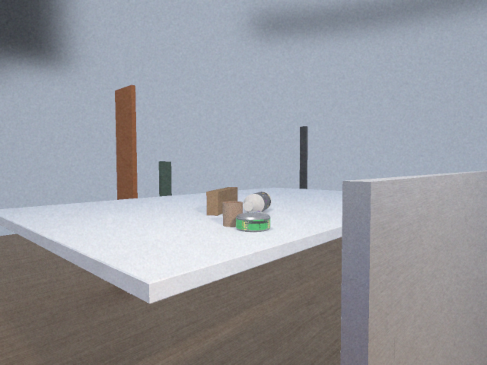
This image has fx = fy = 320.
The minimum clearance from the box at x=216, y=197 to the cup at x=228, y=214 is 15 centimeters.
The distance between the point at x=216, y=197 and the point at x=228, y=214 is 20 centimeters.
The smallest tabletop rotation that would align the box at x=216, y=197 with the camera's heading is 14 deg.
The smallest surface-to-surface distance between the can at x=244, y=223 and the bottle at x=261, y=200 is 15 centimeters.
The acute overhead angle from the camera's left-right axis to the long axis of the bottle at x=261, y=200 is 72 deg.
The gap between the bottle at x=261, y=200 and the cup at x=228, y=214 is 12 centimeters.
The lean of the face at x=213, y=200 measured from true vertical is 0 deg.
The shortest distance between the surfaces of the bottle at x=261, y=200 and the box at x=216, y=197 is 7 centimeters.
